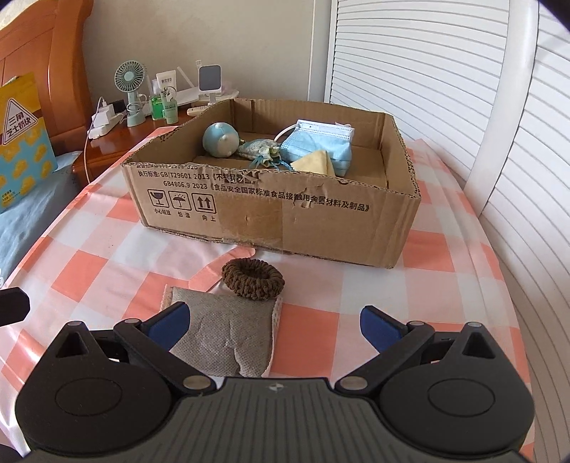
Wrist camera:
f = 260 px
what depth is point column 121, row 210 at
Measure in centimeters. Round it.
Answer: About 29 cm
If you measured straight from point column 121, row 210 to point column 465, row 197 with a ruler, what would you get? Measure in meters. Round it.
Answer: About 0.47 m
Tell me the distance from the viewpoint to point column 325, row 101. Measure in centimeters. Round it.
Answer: About 91 cm
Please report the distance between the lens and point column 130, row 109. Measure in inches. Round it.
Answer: About 26 in
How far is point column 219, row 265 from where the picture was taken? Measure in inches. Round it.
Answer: About 9 in
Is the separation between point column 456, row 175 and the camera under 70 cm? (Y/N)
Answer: Y
